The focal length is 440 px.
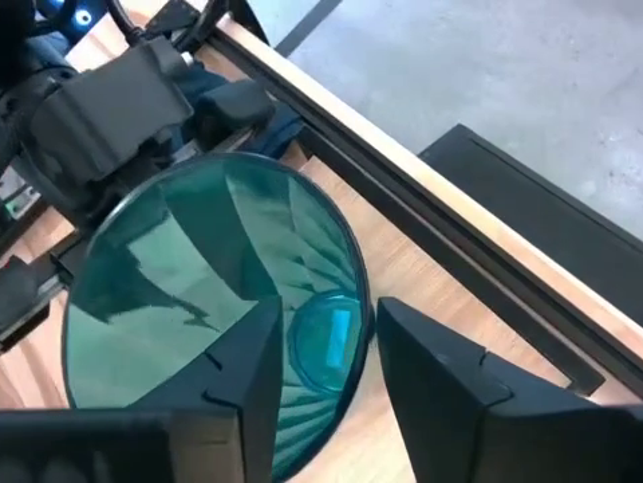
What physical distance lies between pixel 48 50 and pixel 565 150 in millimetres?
1363

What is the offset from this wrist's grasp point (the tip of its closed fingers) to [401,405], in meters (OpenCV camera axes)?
(0.012, 0.016, -0.018)

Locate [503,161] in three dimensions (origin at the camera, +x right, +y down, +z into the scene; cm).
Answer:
(31.8, -14.0, 78.0)

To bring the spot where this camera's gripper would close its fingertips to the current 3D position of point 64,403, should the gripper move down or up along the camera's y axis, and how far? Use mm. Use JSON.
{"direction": "down", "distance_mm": 158}

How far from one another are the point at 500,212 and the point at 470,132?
163 millimetres

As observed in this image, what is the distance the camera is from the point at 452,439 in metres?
0.071

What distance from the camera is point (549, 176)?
1261mm

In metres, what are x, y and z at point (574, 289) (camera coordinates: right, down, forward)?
(0.204, 0.039, 0.360)

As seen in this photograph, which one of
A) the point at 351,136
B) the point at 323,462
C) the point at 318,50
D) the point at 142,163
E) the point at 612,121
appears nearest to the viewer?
the point at 142,163

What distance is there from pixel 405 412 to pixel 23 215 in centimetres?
59.6

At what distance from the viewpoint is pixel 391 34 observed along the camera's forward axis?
1.528 m

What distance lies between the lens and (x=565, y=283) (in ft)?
1.190

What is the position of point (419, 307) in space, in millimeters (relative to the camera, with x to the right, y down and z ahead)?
(55, 37, 249)

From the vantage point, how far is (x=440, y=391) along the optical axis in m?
0.075

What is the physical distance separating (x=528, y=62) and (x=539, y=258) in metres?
1.238

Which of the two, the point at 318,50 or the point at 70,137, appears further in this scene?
the point at 318,50

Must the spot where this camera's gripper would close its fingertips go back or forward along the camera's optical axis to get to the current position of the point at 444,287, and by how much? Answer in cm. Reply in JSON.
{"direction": "forward", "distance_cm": 13.9}

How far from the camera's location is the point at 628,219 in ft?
3.871

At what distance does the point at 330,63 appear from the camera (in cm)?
155.9

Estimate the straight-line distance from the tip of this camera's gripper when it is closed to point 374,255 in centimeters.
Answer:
15.7

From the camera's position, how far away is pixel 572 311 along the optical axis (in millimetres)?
351

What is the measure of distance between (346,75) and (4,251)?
1.255 metres

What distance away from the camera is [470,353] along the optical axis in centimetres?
7.7

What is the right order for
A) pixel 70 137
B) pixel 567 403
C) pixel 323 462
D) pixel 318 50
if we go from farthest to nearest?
pixel 318 50
pixel 323 462
pixel 70 137
pixel 567 403

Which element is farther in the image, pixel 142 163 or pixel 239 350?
pixel 142 163

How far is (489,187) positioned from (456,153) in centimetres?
8.8

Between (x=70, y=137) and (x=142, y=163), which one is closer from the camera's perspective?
(x=70, y=137)
